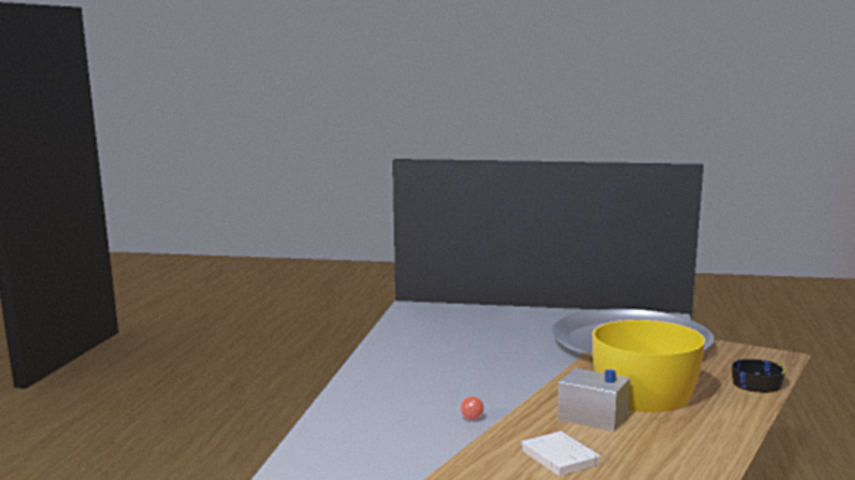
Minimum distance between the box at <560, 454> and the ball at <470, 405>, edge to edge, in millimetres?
87

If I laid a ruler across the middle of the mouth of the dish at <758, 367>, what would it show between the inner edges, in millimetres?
62

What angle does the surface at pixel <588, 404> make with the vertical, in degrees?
0

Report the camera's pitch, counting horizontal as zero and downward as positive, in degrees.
12

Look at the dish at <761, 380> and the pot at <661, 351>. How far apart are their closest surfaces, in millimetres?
63

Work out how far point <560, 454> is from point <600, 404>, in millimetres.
109

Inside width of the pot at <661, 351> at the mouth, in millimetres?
133

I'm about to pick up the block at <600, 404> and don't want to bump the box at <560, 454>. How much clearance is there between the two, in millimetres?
52

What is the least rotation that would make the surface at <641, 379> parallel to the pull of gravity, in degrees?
7

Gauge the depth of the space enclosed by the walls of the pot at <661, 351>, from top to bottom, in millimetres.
73

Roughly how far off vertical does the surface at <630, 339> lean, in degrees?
6

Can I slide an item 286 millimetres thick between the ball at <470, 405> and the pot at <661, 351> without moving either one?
No.

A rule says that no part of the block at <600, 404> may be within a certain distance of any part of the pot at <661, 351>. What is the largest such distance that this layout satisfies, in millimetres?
6

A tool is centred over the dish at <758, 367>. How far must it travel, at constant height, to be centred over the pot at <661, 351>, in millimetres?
160

